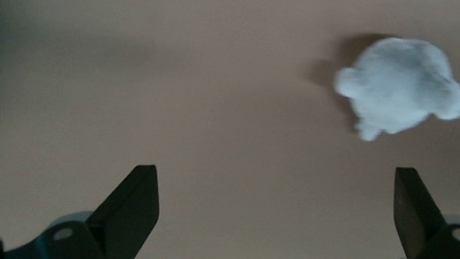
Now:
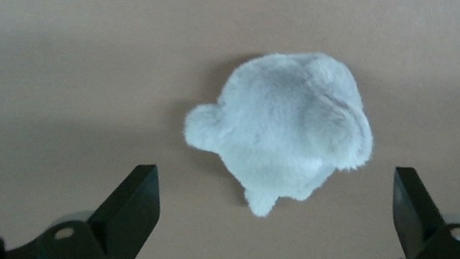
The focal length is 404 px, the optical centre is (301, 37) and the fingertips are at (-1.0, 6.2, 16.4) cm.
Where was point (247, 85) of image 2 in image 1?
[382, 60]
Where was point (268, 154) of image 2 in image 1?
[393, 104]
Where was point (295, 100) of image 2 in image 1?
[415, 74]
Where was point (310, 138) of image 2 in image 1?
[426, 99]
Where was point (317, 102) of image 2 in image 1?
[430, 77]
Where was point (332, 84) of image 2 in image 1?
[438, 65]
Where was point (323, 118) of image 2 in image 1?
[435, 88]
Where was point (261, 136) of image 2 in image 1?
[390, 93]
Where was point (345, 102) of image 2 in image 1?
[448, 79]
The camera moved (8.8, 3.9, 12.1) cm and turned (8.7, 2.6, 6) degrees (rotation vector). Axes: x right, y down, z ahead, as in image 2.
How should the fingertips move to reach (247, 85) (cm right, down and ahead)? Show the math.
Same point in image 1: (382, 60)
Lens distortion: small
Without the rotation = (382, 60) rotated by (-8.7, -2.6, -6) degrees = (370, 114)
Parallax in x = 370 - 247 = 123 px
Pixels from centre = 370 - 301 = 69 px
Depth = (focal length * move right - pixels from centre * move ahead) / parallax = (404 * 8.8 - 69 * 12.1) / 123 = (3555.2 - 834.9) / 123 = 2720.3 / 123 = 22.1 cm
Right of the camera = (x - centre x) * depth / focal length = (247 - 301) * 22.1 / 404 = -3.0 cm
Down from the camera = (y - centre y) * depth / focal length = (85 - 37) * 22.1 / 404 = 2.6 cm
From the fingertips = (right, down, depth) - fingertips = (-3.0, 2.6, 22.1) - (-1.0, 6.2, 16.4) = (-2.0, -3.6, 5.7) cm
Between the fingers? no
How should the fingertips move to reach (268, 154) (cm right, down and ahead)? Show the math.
Same point in image 1: (393, 104)
Lens distortion: small
Without the rotation = (393, 104) rotated by (-8.7, -2.6, -6) degrees = (387, 159)
Parallax in x = 387 - 268 = 119 px
Pixels from centre = 387 - 301 = 86 px
Depth = (focal length * move right - pixels from centre * move ahead) / parallax = (404 * 8.8 - 86 * 12.1) / 119 = (3555.2 - 1040.6) / 119 = 2514.6 / 119 = 21.1 cm
Right of the camera = (x - centre x) * depth / focal length = (268 - 301) * 21.1 / 404 = -1.7 cm
Down from the camera = (y - centre y) * depth / focal length = (154 - 37) * 21.1 / 404 = 6.1 cm
From the fingertips = (right, down, depth) - fingertips = (-1.7, 6.1, 21.1) - (-1.0, 6.2, 16.4) = (-0.7, -0.1, 4.7) cm
Between the fingers? no
